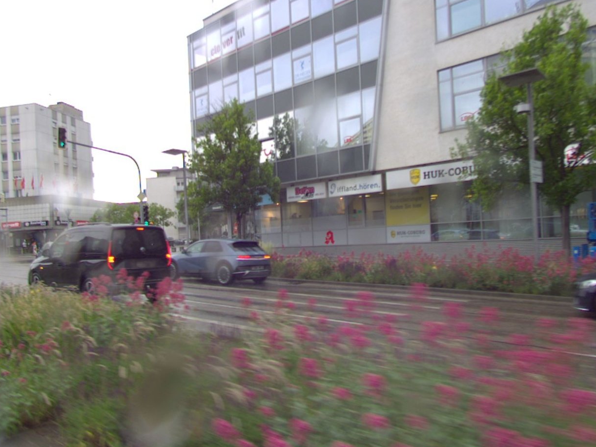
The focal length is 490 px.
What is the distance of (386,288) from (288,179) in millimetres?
15921

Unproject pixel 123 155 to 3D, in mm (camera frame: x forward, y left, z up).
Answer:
(24189, 8855, 3346)

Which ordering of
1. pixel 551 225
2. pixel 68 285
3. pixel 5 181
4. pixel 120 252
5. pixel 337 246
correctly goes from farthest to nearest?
pixel 5 181 → pixel 337 246 → pixel 551 225 → pixel 120 252 → pixel 68 285

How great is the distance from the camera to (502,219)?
24.2 meters

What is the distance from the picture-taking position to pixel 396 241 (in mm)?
27592

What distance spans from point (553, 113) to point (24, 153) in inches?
3151

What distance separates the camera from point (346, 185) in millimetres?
27690

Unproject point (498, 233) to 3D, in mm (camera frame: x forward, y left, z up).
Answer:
(24346, -9717, -460)

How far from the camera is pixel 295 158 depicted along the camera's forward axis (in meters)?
29.7

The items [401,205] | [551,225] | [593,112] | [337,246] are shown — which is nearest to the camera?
[593,112]

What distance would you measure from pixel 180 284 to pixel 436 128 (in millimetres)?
21320

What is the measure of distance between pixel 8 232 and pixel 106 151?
51.8 meters

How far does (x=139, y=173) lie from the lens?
25149 millimetres

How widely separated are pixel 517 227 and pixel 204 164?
1736 cm

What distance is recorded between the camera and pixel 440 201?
26.1m

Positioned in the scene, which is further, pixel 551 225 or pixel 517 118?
pixel 551 225

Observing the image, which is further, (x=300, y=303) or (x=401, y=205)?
(x=401, y=205)

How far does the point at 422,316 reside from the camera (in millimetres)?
9010

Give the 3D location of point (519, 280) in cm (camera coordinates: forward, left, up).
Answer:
(1326, -585, -149)

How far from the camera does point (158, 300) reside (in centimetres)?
1129

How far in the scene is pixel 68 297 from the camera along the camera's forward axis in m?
6.39

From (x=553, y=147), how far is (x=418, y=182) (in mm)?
8179

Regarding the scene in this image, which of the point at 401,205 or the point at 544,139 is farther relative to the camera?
the point at 401,205
